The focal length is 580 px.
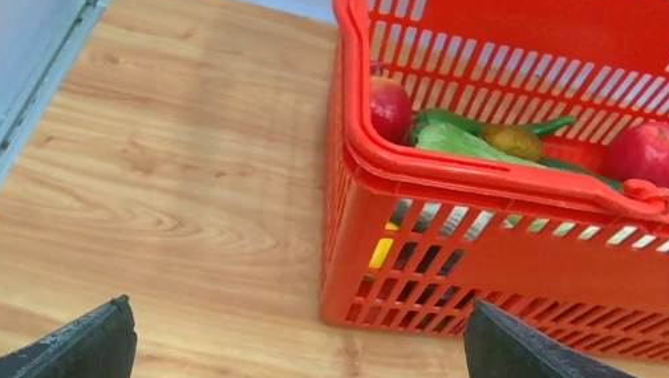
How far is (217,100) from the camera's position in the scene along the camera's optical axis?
1.955 feet

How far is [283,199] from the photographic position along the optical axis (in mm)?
536

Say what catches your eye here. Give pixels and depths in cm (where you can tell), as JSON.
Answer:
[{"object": "apple", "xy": [645, 153], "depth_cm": 58.9}, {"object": "cucumber", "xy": [450, 118]}]

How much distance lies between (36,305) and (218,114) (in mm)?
257

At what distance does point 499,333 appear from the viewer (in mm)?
124

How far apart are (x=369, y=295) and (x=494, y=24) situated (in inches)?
11.53

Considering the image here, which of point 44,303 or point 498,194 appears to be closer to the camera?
point 498,194

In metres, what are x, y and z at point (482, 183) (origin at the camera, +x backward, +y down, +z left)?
(-0.272, -0.002, -0.068)

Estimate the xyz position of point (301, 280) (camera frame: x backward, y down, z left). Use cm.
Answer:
(-48.7, 7.9, 2.8)

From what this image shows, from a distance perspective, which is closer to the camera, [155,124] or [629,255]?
[629,255]

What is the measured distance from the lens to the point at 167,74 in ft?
1.976

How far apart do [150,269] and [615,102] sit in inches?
19.18

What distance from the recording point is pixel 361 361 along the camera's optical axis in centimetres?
45.3

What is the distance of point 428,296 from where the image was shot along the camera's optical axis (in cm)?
41.8

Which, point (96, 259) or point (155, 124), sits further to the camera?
point (155, 124)

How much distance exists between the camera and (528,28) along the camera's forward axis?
0.549m

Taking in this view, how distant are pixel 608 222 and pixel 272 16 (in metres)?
0.512

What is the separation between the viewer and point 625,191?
283mm
